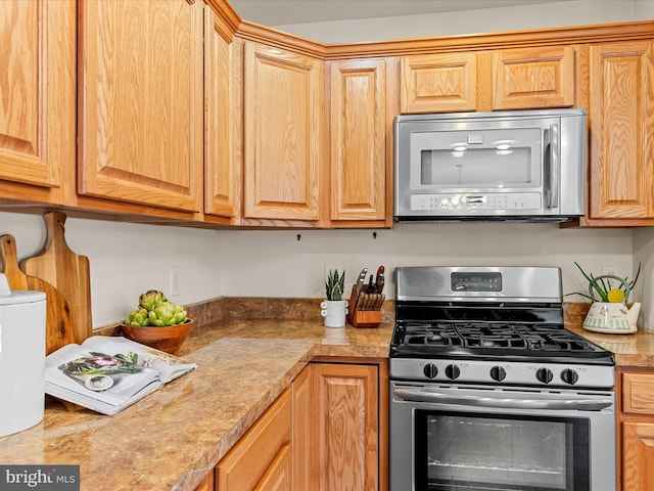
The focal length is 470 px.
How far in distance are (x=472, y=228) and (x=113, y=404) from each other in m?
1.85

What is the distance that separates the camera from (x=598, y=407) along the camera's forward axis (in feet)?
5.43

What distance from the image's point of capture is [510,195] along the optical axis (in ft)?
6.38

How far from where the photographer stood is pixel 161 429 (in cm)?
94

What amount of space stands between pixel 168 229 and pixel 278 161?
56 centimetres

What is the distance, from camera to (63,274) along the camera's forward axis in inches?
53.1

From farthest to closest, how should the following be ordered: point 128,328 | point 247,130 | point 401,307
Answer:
point 401,307 > point 247,130 > point 128,328

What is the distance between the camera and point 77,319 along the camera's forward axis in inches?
54.6

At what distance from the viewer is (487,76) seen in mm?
2039

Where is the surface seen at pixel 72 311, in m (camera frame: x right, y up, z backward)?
(-0.75, -0.19, -1.36)

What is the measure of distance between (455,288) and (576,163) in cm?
78

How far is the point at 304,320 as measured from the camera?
2.42 meters

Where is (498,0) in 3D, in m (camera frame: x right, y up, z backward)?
(0.84, 1.20, -2.28)

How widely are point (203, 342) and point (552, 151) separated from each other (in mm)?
1605

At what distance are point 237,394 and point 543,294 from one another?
1.67 meters

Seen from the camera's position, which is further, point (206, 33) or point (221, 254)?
point (221, 254)

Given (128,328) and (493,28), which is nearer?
(128,328)

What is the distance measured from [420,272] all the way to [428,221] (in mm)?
356

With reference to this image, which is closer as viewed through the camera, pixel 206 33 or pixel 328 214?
pixel 206 33

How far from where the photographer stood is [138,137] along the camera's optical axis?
1.20 metres

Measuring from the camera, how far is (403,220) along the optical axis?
6.74ft

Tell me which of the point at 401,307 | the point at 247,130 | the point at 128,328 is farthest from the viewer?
the point at 401,307

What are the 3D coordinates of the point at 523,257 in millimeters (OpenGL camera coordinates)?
(982, -59, -2322)
